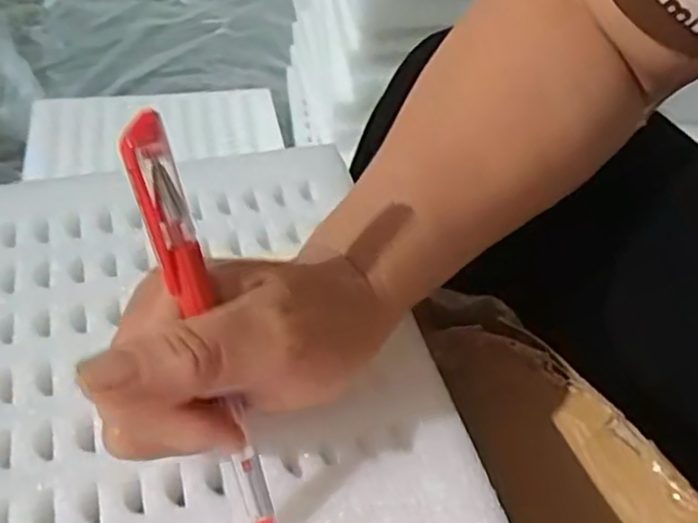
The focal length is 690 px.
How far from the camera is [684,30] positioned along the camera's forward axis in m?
0.263

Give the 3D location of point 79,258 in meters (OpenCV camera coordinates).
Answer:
(-0.130, -0.001, 0.332)

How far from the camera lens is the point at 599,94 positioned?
0.304 metres

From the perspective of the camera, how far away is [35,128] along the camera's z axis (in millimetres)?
949

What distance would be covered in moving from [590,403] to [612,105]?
0.140 m

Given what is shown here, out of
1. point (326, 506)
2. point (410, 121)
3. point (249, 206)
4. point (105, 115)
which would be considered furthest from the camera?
point (105, 115)

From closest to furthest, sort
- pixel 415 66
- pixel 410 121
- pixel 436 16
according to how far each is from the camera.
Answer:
pixel 410 121
pixel 415 66
pixel 436 16

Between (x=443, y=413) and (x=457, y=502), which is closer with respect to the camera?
(x=457, y=502)

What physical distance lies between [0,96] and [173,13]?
0.357 m

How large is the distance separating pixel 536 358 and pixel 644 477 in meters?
0.072

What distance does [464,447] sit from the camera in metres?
0.276

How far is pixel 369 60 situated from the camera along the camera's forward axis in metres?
0.727

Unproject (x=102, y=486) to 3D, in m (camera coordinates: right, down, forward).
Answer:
(-0.091, 0.083, 0.253)

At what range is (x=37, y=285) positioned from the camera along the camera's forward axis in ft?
1.035

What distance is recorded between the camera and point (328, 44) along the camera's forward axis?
1027 millimetres

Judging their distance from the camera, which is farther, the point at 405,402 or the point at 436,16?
the point at 436,16

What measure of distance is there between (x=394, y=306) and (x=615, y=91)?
14.6 centimetres

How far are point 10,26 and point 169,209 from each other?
116.1cm

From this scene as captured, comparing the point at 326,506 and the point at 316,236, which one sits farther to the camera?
the point at 316,236

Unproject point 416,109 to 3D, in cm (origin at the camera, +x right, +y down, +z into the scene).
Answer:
(3.1, -6.9, 31.5)

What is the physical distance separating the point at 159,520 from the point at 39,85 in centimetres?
100.0

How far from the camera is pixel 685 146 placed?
0.384 m

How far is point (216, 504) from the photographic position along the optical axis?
0.825 ft
